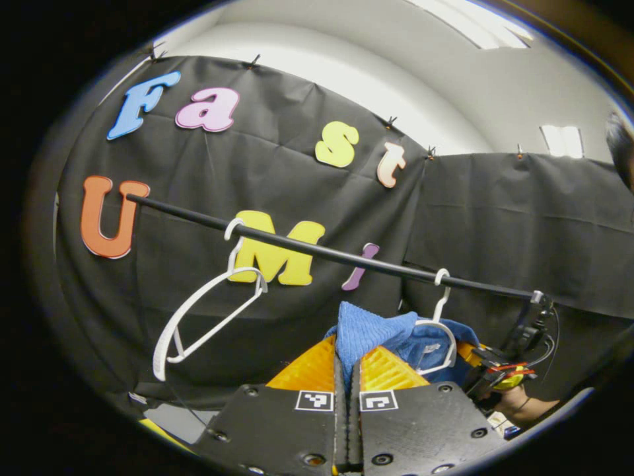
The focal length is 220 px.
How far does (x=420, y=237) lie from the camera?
927 millimetres

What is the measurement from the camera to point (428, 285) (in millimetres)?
812

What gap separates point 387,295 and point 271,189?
0.78 m

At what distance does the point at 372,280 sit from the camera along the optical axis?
915 mm

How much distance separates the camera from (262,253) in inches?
25.67

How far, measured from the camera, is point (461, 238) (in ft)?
2.46

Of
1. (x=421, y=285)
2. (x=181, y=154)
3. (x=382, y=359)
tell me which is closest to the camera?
(x=382, y=359)

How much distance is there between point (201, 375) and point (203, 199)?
0.77 m

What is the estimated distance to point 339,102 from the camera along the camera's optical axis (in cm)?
68.9

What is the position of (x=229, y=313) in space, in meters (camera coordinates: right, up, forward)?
(-0.300, -0.277, 0.623)

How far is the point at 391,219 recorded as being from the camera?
904mm

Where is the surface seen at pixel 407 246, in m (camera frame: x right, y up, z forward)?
(0.443, -0.046, 0.974)

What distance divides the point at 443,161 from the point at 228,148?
1.01m

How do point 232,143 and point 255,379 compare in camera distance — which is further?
point 255,379

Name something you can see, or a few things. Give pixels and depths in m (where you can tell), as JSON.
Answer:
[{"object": "white hanger", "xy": [452, 345]}, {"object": "black rail", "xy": [322, 250], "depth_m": 0.250}, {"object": "blue ribbed garment", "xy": [382, 334]}]

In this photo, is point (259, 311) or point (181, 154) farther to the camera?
point (259, 311)

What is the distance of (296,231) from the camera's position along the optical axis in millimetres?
702

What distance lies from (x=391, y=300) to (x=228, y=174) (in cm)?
97.7
